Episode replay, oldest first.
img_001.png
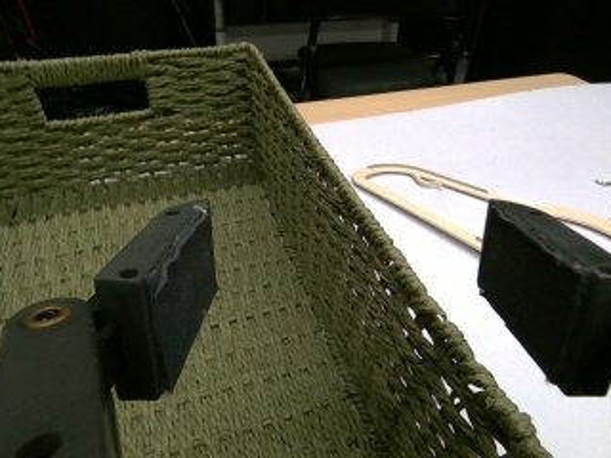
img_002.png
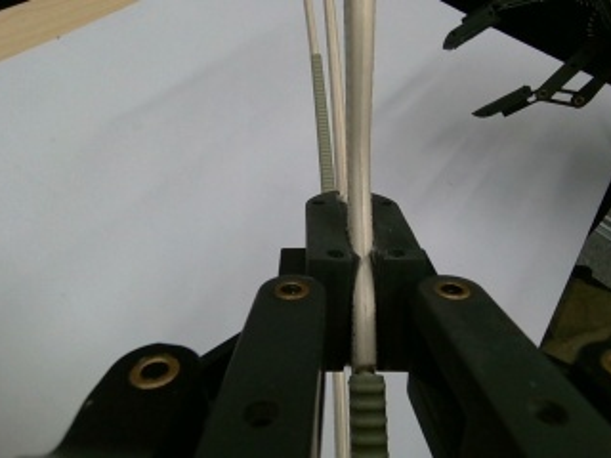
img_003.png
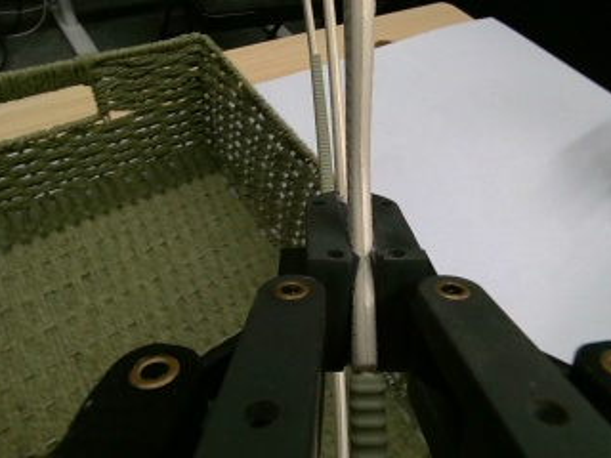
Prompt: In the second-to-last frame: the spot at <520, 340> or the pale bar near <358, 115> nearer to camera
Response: spot at <520, 340>

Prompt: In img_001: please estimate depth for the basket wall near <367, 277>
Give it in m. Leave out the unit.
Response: 0.190

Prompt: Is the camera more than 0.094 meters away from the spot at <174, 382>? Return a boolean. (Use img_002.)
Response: false

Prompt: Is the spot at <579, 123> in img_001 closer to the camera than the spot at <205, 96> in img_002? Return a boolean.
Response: false

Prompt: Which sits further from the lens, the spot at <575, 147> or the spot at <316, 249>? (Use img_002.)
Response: spot at <575, 147>

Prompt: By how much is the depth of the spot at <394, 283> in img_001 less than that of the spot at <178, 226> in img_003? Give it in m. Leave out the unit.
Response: 0.190

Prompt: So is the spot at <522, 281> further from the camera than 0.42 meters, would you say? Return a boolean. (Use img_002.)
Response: false

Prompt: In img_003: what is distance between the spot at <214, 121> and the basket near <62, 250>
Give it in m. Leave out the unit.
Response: 0.161

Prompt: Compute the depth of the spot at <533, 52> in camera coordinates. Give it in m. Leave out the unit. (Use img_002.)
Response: 0.501

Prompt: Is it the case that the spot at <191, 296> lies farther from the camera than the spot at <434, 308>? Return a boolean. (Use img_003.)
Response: true

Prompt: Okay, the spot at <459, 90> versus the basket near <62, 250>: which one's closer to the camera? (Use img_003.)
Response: basket near <62, 250>

